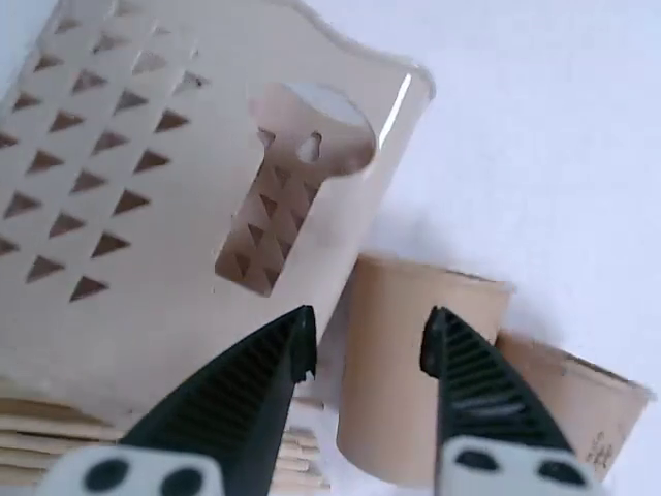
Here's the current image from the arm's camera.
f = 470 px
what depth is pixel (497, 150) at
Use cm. 26.6
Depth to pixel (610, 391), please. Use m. 0.183
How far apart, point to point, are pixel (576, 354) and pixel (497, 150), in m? 0.124
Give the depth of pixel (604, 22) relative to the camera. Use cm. 27.4
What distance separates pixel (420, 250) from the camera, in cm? 25.9
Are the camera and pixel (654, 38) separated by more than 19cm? Yes
